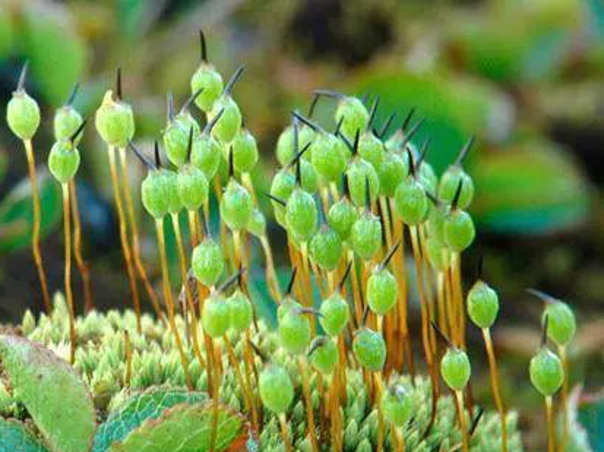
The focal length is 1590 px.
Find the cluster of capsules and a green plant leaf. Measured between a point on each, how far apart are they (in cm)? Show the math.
Cluster of capsules: at (328, 252), depth ≈ 9.4 cm
Green plant leaf: at (174, 446), depth ≈ 9.1 cm
Gap across the image ≈ 1.4 cm
Depth gap = 9.4 - 9.1 = 0.3 cm
Straight-line distance = sqrt(gap across the image^2 + depth gap^2) = sqrt(1.4^2 + 0.3^2) = 1.4 cm
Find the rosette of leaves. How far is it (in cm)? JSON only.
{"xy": [79, 451], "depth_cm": 9.2}
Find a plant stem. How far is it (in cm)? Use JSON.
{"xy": [37, 224], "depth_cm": 10.4}
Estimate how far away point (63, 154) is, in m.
0.10
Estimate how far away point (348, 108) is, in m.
0.10
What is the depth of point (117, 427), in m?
0.10
